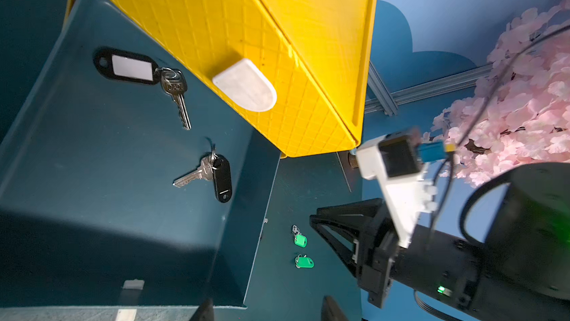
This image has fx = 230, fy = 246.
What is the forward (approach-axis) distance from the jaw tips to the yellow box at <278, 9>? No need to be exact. ~3 inches
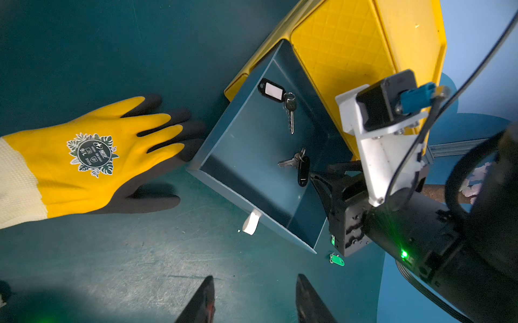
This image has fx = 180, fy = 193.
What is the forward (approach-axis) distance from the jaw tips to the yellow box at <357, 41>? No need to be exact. ~5 inches
